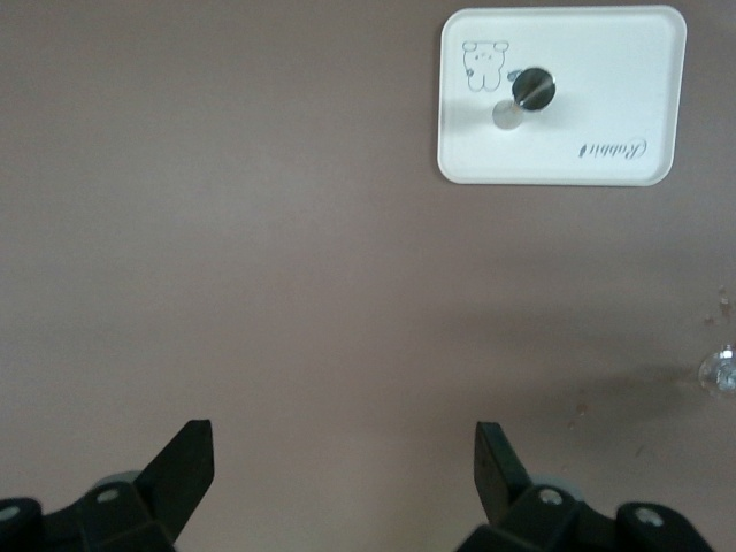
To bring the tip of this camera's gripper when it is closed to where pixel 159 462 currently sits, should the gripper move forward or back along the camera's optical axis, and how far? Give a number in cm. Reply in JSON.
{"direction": "back", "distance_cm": 4.5}

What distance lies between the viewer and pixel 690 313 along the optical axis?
0.62m

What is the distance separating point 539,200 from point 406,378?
1.033ft

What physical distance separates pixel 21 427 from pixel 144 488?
79.8 centimetres

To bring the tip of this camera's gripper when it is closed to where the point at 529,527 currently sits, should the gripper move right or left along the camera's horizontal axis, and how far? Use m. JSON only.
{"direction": "right", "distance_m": 0.044}

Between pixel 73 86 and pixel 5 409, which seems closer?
pixel 73 86

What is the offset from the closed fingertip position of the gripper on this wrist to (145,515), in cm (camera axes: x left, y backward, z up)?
(4.0, 6.6, 1.0)

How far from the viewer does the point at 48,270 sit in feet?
2.19

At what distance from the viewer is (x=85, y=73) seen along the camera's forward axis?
0.62m

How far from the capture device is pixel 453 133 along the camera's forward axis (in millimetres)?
602

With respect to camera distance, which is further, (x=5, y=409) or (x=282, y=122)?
(x=5, y=409)

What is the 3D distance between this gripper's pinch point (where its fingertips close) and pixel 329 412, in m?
0.53

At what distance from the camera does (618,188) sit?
0.60 meters

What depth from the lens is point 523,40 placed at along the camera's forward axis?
0.58 m

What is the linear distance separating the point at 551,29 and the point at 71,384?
86.6cm

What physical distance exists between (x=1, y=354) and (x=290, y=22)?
2.188 ft

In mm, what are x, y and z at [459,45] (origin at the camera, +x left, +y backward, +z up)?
(-116, -585, 311)

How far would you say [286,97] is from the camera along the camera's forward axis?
2.003 feet

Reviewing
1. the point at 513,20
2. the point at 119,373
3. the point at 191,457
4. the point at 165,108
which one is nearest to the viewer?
the point at 191,457

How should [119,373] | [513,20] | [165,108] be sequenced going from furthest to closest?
[119,373], [165,108], [513,20]

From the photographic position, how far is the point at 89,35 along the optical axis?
0.61 m

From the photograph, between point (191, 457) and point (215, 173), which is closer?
point (191, 457)

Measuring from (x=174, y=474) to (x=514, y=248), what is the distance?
56.7 cm

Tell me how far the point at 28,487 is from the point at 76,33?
2.312 ft

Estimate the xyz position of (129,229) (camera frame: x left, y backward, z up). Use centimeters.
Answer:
(35.6, -65.1, 7.6)

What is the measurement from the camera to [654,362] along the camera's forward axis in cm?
63.1

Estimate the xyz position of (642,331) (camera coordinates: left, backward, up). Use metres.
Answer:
(-0.383, -0.626, -0.072)
